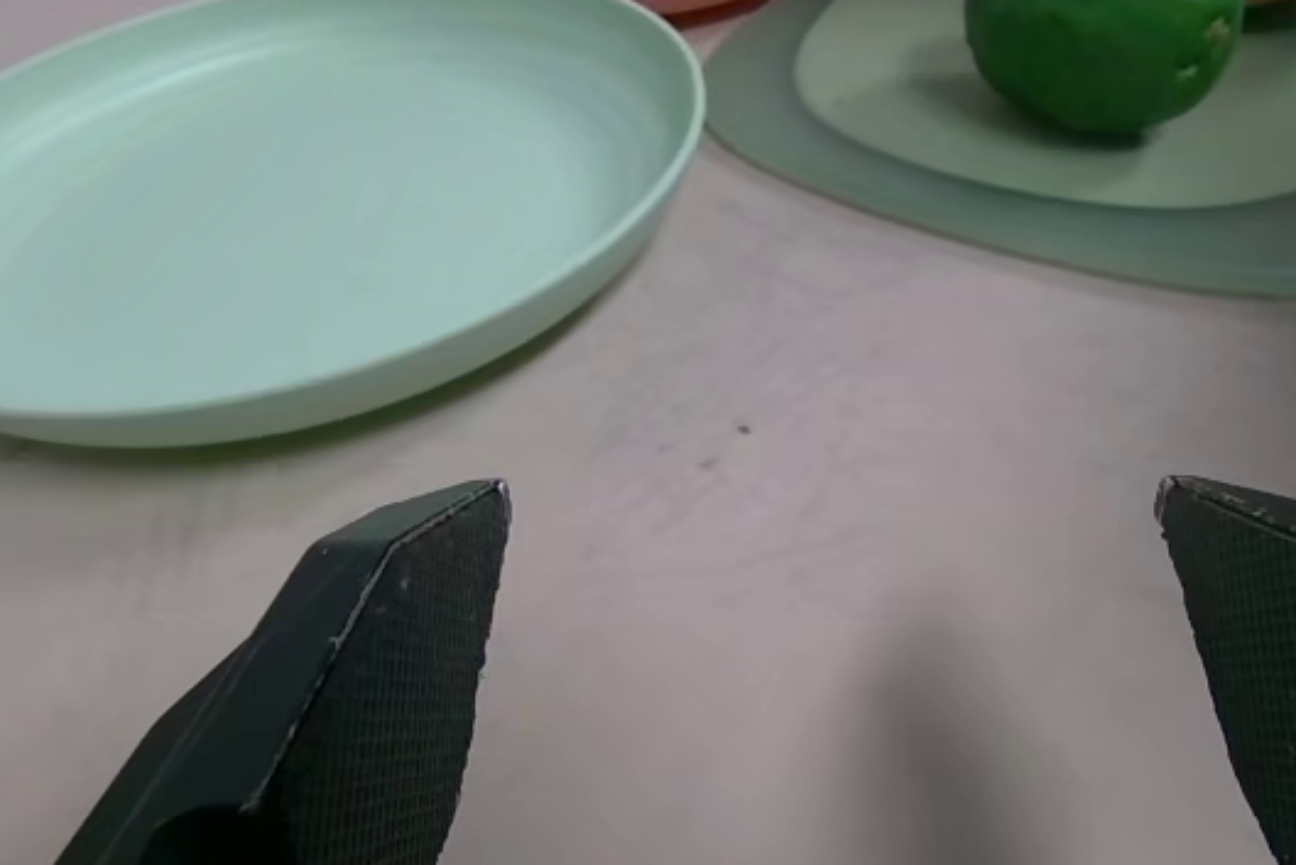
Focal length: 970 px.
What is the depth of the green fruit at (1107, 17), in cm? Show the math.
Physical span ≈ 6.1 cm
Edge pixels: (964, 17), (1243, 17)
Span in the image = 1243 - 964 = 279 px
Distance from the camera = focal length * physical span / span in the image = 970 * 6.1 / 279 = 21.2 cm
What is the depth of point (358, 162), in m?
0.248
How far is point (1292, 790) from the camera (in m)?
0.078
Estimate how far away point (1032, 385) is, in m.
0.186
